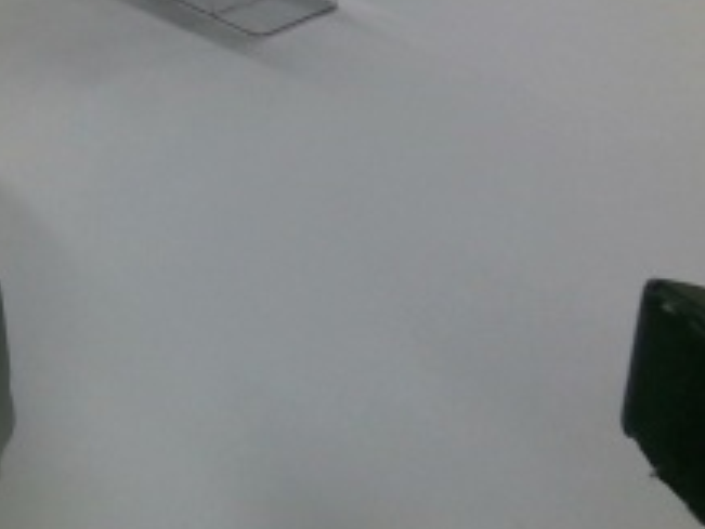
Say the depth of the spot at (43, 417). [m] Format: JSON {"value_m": 0.187}
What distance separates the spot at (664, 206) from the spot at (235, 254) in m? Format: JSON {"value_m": 0.146}
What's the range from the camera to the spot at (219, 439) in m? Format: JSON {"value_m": 0.183}
